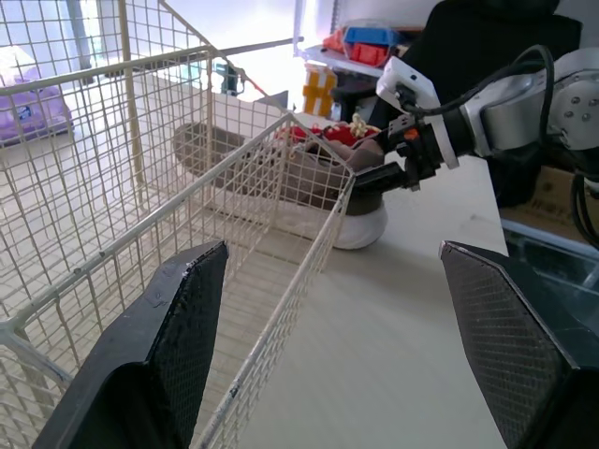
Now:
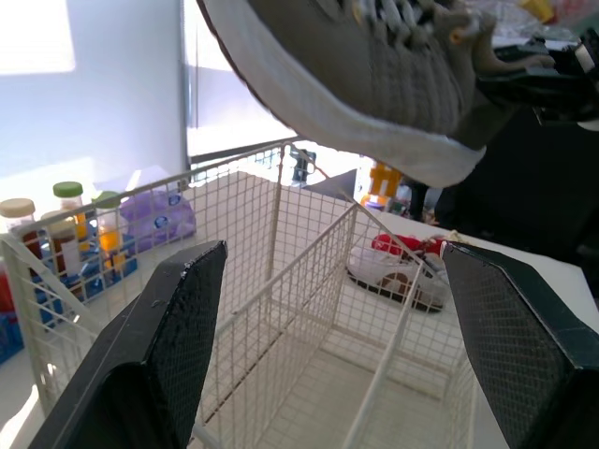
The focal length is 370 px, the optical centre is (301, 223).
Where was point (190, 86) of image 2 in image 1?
out of view
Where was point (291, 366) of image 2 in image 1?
[164, 247]
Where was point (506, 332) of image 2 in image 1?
on the gripper
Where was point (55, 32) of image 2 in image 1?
out of view
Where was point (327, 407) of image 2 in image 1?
hidden
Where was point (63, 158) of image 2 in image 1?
out of view
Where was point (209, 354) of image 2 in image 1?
on the gripper
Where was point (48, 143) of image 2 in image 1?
out of view
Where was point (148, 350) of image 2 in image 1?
on the gripper
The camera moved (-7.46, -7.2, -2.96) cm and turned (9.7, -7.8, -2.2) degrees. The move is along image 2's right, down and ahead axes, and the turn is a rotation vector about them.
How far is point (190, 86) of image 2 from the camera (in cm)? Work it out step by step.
Same point in image 1: out of view, so can't triangulate
Depth by eye ≈ 100.0 cm
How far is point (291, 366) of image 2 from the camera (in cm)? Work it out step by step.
Same point in image 1: (164, 247)
Lens distortion: small
Corrected for the turn = (164, 247) rotated by (-9.7, 7.8, 2.2) degrees = (214, 305)
Disparity in x = 214 − 291 = -77 px
Pixels from centre = 214 − 301 = -87 px
Depth = (focal length × move right − pixels from centre × move ahead) ÷ disparity = (370 × (-7.46) − (-87) × (-2.96)) ÷ (-77) = (-2760.2 − 257.52) ÷ (-77) = -3017.72 ÷ (-77) = 39.2 cm
